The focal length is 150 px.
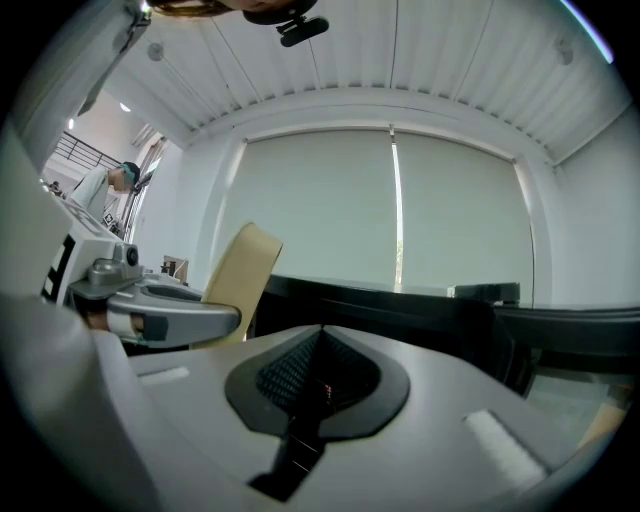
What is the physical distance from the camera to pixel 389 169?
1179mm

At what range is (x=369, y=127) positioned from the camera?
4.059 feet

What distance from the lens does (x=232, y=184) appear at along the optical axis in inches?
57.52

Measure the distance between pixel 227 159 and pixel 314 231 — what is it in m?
1.320

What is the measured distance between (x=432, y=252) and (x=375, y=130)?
1.314 meters

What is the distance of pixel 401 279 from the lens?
1056mm

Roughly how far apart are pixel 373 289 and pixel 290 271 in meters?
1.096

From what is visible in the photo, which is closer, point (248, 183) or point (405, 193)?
point (405, 193)

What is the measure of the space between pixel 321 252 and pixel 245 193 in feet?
3.337

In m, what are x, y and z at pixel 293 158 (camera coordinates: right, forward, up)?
(-0.284, 1.360, 0.955)

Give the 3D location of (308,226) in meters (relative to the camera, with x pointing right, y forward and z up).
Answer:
(-0.110, 1.232, 0.224)

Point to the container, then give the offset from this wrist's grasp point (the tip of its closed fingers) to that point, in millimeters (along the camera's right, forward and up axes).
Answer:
(240, 275), offset (-70, 27, 32)

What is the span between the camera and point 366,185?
3.919ft

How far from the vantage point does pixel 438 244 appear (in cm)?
103.3

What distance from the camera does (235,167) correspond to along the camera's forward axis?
1.481m

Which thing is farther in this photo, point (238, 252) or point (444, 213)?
point (444, 213)

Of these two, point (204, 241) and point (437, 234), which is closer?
point (437, 234)

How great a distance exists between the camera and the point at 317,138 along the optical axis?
53.09 inches
